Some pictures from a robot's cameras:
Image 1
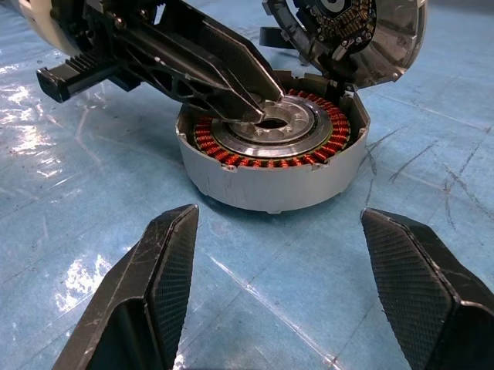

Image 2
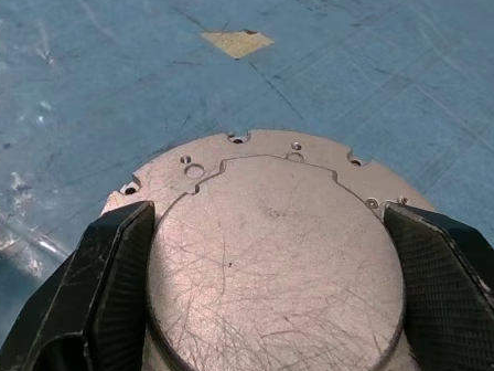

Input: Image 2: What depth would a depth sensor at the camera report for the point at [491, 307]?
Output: 0.07 m
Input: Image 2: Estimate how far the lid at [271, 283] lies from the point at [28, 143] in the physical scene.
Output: 0.13 m
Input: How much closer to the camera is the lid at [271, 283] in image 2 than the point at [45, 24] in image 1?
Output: 0.05 m
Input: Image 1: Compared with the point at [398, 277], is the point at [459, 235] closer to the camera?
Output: no
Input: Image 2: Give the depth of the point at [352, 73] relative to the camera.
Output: 0.21 m
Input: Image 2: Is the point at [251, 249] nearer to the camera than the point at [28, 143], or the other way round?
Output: the point at [251, 249]
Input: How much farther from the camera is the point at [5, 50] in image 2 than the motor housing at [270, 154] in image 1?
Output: 0.07 m
